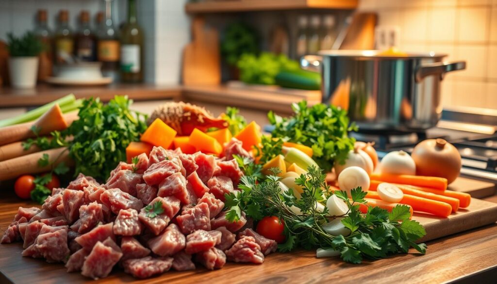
greater camera distance (the carrot stick seen at x=422, y=194, the bottle seen at x=46, y=46) ... The bottle.
the parsley bunch seen at x=311, y=220 depth estimate ... 3.8 feet.
the bottle seen at x=46, y=46 max extent ... 0.7 feet.
